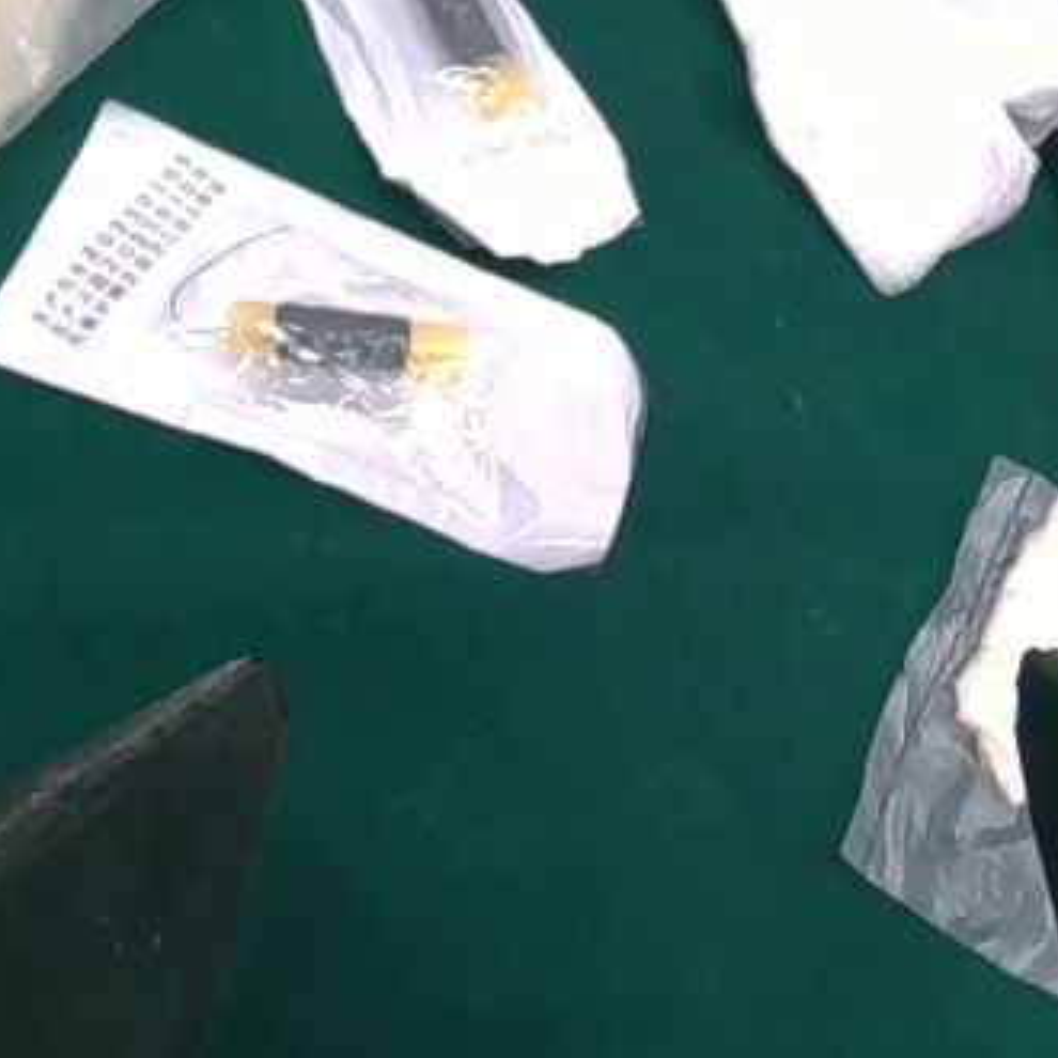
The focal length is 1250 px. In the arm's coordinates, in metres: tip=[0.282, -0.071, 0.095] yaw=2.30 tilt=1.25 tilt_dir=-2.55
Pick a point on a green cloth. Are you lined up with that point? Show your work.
Green cloth: at (565, 969)
Spot straight below the gripper: (479, 765)
Error right in the image ~ 0.017 m
Error up in the image ~ -0.033 m
Image right, in the arm's axes = (cos(yaw), sin(yaw)) = (cos(2.30), sin(2.30)) = (-0.666, 0.746)
Image up, in the arm's axes = (-sin(yaw), cos(yaw)) = (-0.746, -0.666)
Move = error right * image right + error up * image up = 0.017 * (-0.666, 0.746) + (-0.033) * (-0.746, -0.666) = (0.013, 0.035) m
Target = tip + move = (0.282, -0.071) + (0.013, 0.035) = (0.295, -0.036) m
Distance to move = sqrt(0.013**2 + 0.035**2) = 0.037 m
Lined up (within 0.02 m)? 0.037 >= 0.02, so no
